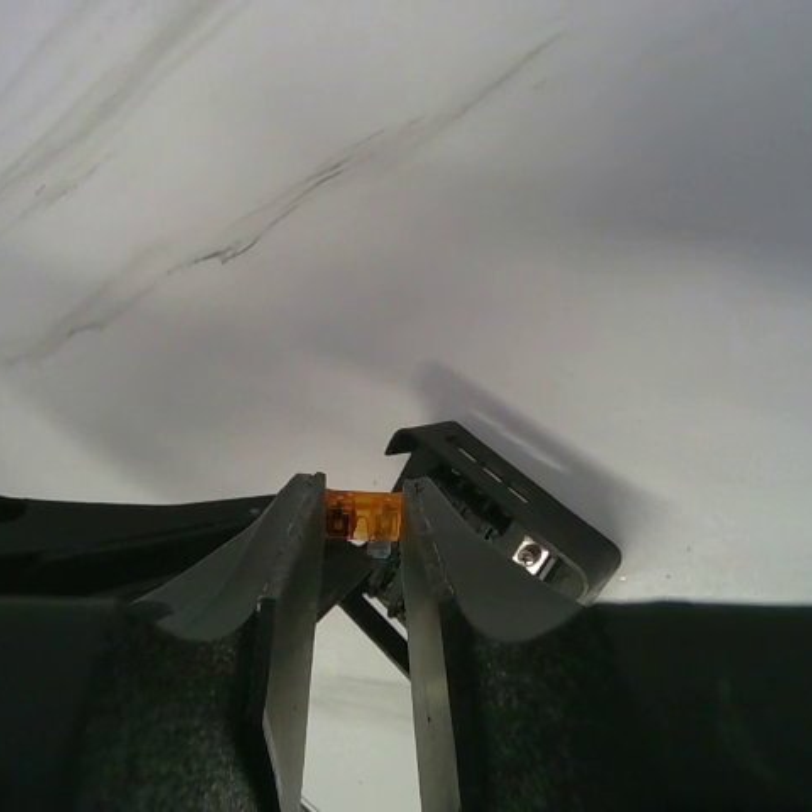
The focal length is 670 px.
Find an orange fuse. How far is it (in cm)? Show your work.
Pixel: (357, 513)
Opposite edges: (362, 545), (365, 492)
Apparent size = √((365 − 362)² + (545 − 492)²) = 53 px
Actual size ≈ 1.1 cm
Distance = focal length × actual size ÷ apparent size = 670 × 1.1 ÷ 53 = 13.9 cm
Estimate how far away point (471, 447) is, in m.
0.25
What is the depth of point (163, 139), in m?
0.38
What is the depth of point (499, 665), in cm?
4.3
